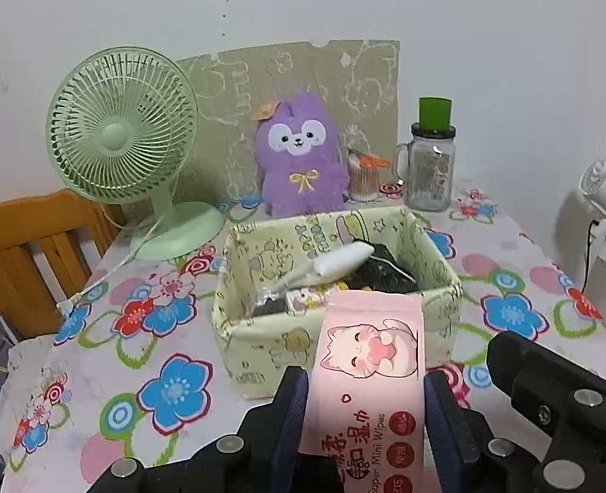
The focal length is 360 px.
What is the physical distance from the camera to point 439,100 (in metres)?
0.500

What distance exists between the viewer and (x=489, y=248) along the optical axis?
47.2cm

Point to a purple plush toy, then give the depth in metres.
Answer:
(303,160), 0.552 metres

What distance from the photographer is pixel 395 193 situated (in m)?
0.651

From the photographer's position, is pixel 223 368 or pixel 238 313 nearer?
pixel 238 313

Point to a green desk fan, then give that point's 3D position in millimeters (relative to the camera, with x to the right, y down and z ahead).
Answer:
(123, 137), at (-228, -139, 400)

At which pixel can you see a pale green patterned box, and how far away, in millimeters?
(264, 343), 261 millimeters

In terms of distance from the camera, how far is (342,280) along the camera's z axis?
0.335 meters

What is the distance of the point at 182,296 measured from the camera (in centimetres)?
45.8

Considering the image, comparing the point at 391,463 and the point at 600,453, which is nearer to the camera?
the point at 600,453

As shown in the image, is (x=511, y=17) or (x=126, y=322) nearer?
(x=126, y=322)

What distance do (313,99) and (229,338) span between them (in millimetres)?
475

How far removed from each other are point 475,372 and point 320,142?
41.2cm

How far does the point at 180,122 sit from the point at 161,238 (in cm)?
20.4

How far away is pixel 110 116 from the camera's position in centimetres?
38.6

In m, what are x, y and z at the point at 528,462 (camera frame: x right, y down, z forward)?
(0.045, 0.044, 0.054)

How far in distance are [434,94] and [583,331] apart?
0.495 metres

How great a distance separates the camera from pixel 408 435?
0.316 feet

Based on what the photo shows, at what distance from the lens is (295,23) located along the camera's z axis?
21.30 inches

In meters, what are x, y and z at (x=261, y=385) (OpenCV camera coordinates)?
(-0.038, 0.115, 0.290)

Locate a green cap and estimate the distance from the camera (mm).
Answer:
(435, 114), 507 mm

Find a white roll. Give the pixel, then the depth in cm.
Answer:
[341, 260], 31.7 cm

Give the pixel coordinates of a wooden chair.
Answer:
[0,255]
